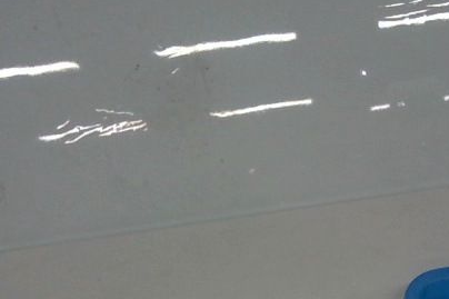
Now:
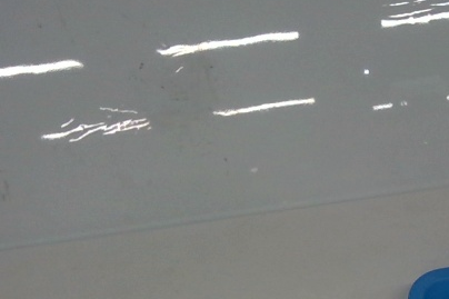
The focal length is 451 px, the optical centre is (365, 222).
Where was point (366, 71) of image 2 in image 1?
[363, 72]
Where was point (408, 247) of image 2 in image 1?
[405, 247]
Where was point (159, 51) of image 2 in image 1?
[155, 52]
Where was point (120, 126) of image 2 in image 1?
[116, 127]
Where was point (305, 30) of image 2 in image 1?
[302, 31]
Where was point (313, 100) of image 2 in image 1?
[310, 101]
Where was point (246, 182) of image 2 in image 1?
[243, 183]
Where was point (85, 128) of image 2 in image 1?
[80, 130]
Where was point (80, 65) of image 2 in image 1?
[76, 66]
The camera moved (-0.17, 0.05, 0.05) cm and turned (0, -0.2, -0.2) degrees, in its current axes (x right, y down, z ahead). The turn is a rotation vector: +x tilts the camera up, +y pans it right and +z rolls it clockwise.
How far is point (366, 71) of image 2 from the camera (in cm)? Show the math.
Same point in image 1: (363, 72)
Lens distortion: small
With the camera's turn undone = (363, 72) rotated by (0, 0.2, 0.2) degrees = (365, 72)
Shift in x = 365 − 366 = -1 px, too small to triangulate
Depth ≈ 50.9 cm
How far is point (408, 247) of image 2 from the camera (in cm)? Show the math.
Same point in image 1: (405, 247)
Lens distortion: small
With the camera's turn undone = (405, 247) rotated by (0, 0.2, 0.2) degrees = (406, 247)
Shift in x = 406 − 408 = -2 px, too small to triangulate
Depth ≈ 47.5 cm
